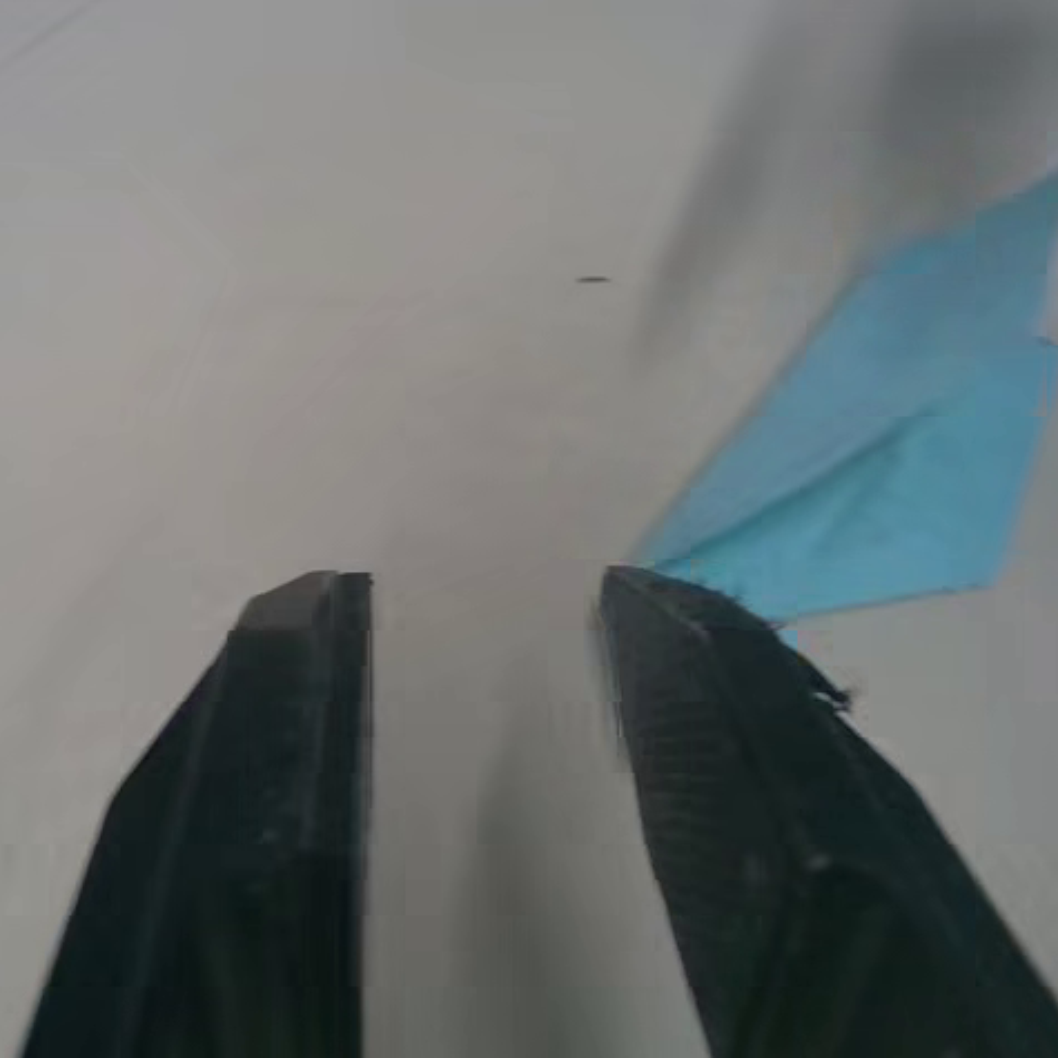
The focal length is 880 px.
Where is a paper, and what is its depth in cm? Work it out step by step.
Pixel: (896, 466)
Edge pixels: (820, 323), (1023, 487)
Size in the image = √((1023 − 820)² + (487 − 323)²) = 261 px
True size ≈ 5.8 cm
Depth = focal length × true size / size in the image = 880 × 5.8 / 261 = 19.6 cm
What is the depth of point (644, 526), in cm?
18.3
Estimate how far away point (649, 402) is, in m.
0.207
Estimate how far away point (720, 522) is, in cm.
17.8
